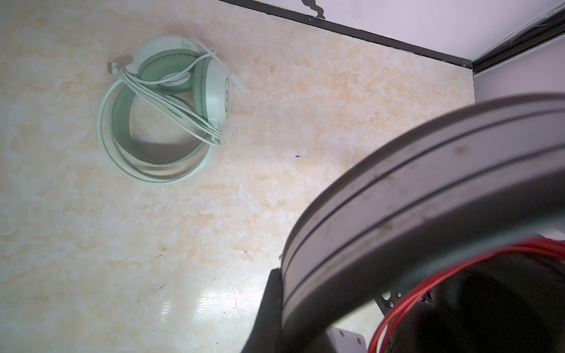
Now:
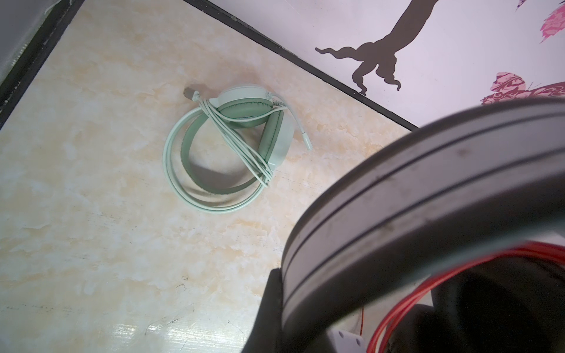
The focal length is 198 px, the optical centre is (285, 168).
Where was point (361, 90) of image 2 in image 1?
[317, 13]
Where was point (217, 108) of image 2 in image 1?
[136, 74]
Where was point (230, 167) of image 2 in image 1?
[180, 135]
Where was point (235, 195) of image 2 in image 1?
[191, 162]
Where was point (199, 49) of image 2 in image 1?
[113, 16]
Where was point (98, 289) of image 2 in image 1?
[82, 274]
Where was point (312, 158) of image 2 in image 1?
[270, 105]
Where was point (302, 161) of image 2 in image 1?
[260, 111]
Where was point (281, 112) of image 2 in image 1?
[206, 59]
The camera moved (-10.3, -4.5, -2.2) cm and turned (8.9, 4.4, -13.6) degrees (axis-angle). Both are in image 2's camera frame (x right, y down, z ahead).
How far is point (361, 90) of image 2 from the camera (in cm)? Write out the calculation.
In image 1: (317, 13)
Lens distortion: small, but non-square pixels can throw off triangulation
Depth by eye ≈ 55.6 cm
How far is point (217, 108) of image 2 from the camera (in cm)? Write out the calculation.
In image 1: (136, 74)
Lens distortion: small, but non-square pixels can throw off triangulation
Depth by eye ≈ 32.0 cm
